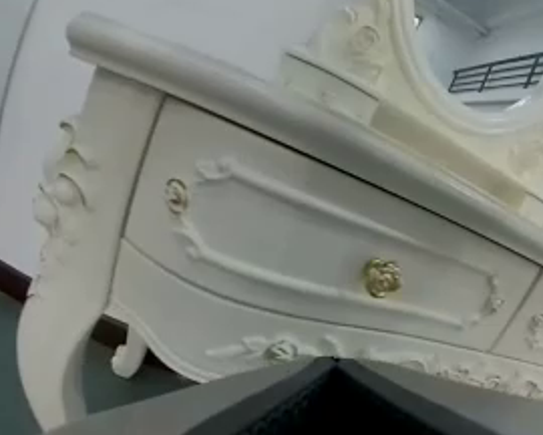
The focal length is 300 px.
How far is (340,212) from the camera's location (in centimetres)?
20.8

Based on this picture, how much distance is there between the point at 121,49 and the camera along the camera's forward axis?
178 mm

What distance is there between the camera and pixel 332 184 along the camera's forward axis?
20.4 centimetres

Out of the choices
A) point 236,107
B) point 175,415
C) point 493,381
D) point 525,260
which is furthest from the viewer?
point 493,381

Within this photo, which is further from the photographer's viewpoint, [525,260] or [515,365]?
[515,365]

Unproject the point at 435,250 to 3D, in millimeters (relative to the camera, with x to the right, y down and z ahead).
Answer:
(137, 29, 232)

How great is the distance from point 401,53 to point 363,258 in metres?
0.498

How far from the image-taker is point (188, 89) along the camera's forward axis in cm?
18.9

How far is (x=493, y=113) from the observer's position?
557 millimetres

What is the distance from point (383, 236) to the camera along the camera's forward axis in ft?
0.723

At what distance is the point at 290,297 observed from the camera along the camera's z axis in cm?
23.2

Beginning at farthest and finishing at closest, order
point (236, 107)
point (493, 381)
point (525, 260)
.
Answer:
1. point (493, 381)
2. point (525, 260)
3. point (236, 107)

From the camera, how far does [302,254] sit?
22.1 cm

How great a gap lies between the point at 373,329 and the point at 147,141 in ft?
0.810

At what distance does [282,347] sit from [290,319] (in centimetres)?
2.5

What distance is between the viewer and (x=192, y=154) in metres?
0.209

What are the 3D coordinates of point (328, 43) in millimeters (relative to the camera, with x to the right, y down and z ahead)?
(99, -335, 530)

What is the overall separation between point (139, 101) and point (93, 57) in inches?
1.74

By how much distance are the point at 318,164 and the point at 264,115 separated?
0.156 feet

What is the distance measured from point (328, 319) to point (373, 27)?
1.798 feet

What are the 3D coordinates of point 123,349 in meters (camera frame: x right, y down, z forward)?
(-0.382, 0.328, 0.734)

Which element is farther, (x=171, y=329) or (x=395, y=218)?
(x=171, y=329)
